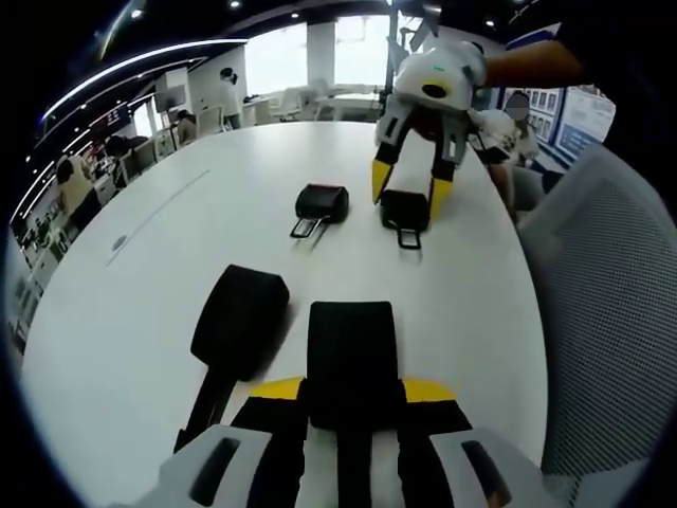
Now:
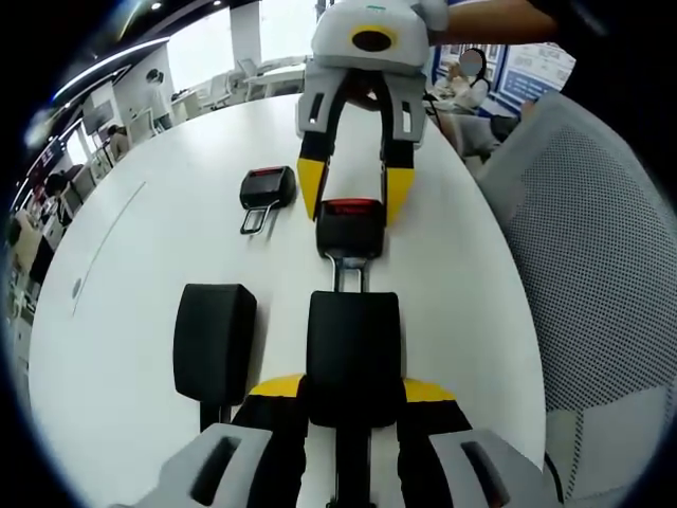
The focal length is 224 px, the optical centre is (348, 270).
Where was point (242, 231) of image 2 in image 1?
[292, 234]
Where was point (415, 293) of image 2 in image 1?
[439, 321]
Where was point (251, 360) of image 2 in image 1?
[269, 347]
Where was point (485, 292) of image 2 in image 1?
[507, 333]
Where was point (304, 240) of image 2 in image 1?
[346, 254]
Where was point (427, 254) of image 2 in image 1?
[458, 288]
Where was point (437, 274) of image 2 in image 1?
[464, 308]
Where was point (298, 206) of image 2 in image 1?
[347, 224]
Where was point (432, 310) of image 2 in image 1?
[452, 340]
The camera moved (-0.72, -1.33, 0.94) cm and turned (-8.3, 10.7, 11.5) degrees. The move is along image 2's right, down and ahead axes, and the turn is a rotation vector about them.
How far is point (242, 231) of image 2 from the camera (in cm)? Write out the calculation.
Same point in image 1: (292, 234)
Lens distortion: too large to triangulate
Estimated depth ≈ 18.0 cm
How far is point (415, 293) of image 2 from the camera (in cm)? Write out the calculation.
Same point in image 1: (439, 321)
Lens distortion: too large to triangulate
Estimated depth ≈ 15.9 cm
